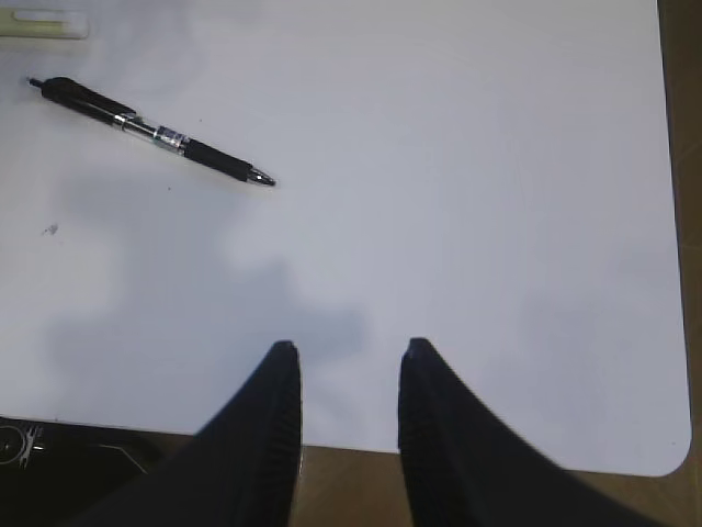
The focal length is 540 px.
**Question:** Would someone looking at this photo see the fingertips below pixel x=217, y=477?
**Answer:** no

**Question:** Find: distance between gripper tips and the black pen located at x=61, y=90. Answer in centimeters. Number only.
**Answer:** 26.7

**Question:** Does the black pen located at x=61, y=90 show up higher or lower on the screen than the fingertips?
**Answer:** higher

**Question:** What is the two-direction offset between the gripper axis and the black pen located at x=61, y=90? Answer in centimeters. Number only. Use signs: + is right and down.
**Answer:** [-15.5, -2.5]

